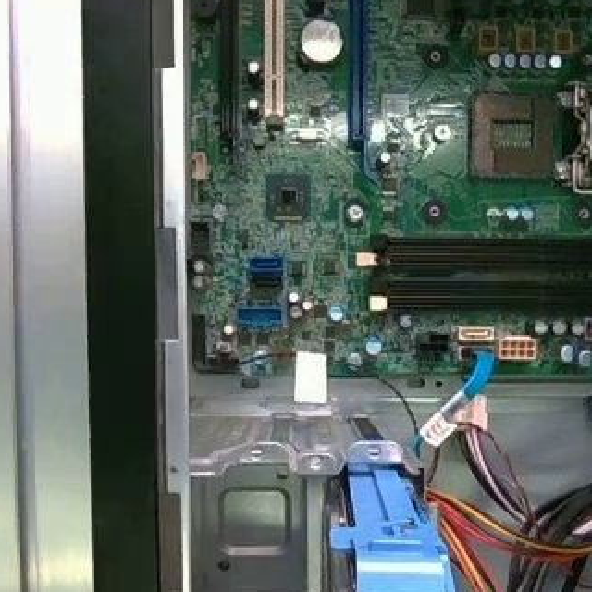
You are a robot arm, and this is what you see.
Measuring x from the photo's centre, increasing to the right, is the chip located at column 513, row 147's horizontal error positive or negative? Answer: positive
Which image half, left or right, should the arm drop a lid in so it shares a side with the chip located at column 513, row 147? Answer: right
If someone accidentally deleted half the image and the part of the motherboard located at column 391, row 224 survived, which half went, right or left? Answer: left
